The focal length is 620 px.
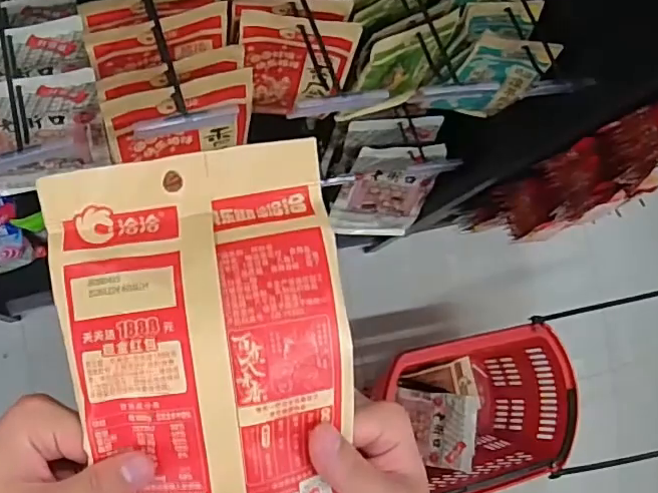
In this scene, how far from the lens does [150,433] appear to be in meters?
0.271

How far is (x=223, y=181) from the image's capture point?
293 millimetres

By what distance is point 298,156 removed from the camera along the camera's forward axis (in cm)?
29.9

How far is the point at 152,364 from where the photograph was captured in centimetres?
26.7

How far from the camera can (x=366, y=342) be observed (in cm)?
163.2

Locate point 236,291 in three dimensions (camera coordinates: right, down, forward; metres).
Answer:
(-0.042, 0.020, 0.277)

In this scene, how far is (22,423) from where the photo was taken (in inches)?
10.28

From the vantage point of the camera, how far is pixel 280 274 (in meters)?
0.285

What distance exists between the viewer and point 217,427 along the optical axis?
0.272 metres

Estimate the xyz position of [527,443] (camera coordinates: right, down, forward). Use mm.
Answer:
(512, 452, 1415)

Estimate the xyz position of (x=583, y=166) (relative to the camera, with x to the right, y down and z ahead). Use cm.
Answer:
(40.8, -13.3, 91.1)

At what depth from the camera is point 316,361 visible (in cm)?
28.8
